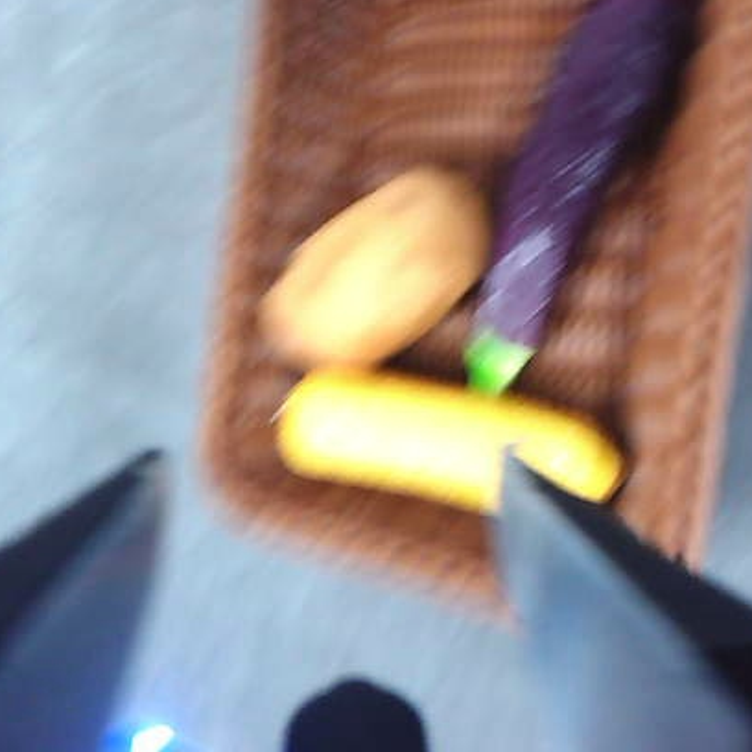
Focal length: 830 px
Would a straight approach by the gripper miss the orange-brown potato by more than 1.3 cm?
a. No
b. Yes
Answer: b
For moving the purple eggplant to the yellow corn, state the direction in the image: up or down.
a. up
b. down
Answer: b
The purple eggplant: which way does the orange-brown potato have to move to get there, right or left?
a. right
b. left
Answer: a
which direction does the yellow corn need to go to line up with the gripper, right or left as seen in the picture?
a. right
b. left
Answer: b
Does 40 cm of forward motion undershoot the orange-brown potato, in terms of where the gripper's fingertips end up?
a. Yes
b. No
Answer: b
